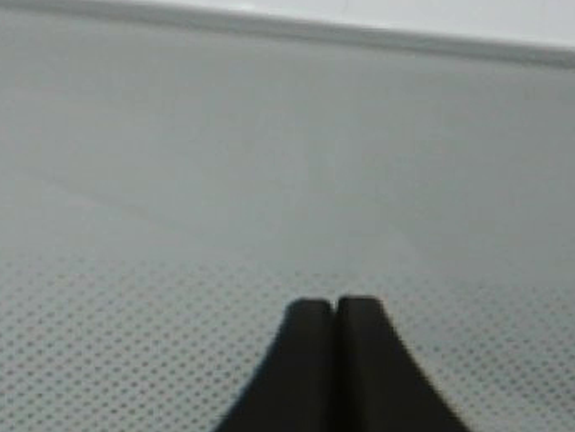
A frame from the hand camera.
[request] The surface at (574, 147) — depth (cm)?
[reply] 11.5
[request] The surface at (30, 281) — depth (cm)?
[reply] 12.7
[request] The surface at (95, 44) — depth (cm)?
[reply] 11.3
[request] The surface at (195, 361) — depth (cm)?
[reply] 13.1
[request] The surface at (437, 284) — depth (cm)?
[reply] 12.5
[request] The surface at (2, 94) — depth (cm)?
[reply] 11.6
